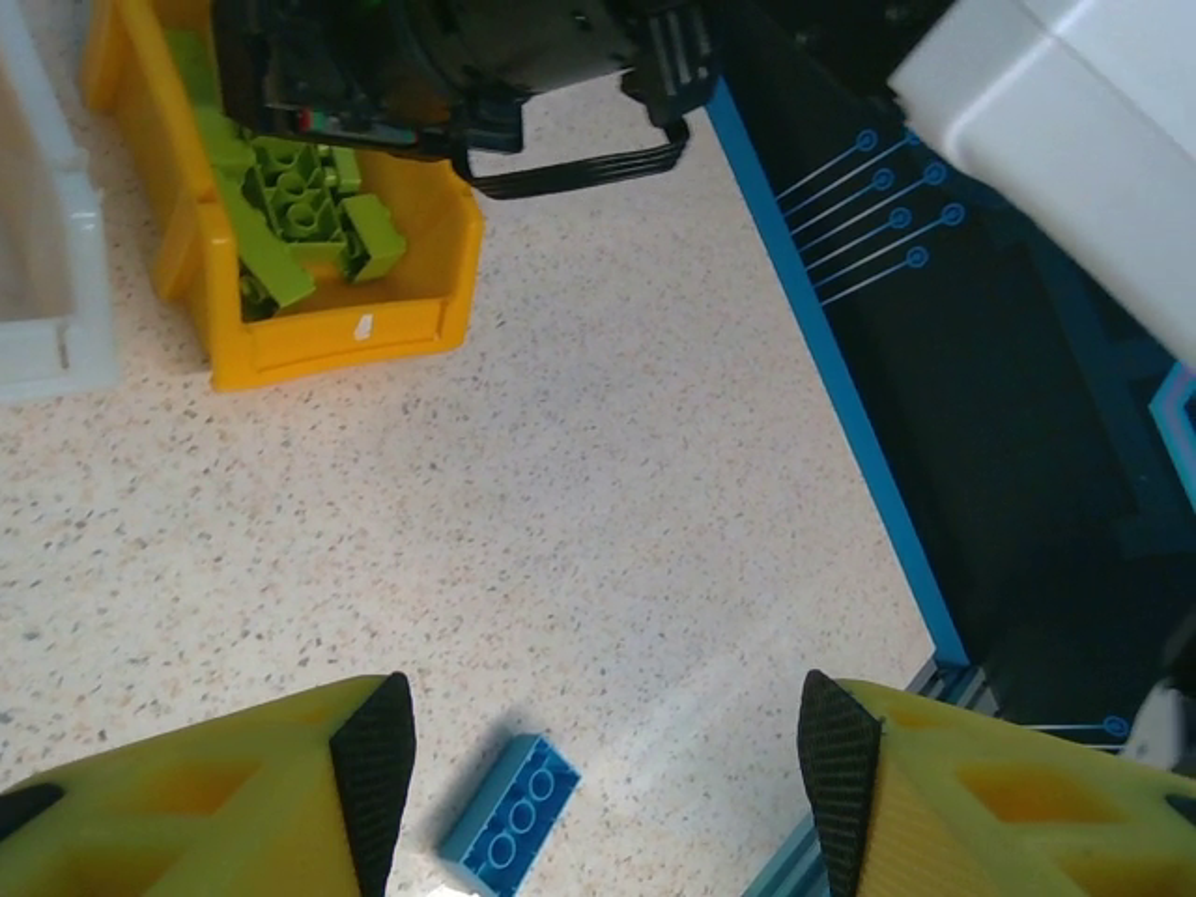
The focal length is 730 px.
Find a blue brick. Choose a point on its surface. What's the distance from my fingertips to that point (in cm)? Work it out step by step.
Where the fingertips would meet: at (607, 714), depth ≈ 9.3 cm
Blue brick: at (509, 832), depth ≈ 31.7 cm
Forward = object depth − fingertip depth = 31.7 − 9.3 = 22.4 cm
Right of the fingertips ≈ -4.0 cm
Down from the fingertips ≈ 13.5 cm
Total distance = √(forward² + right² + down²) = √(22.4² + (-4.0)² + 13.5²) = 26.5 cm
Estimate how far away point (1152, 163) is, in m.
0.138
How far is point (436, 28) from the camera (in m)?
0.200
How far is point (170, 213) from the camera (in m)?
0.294
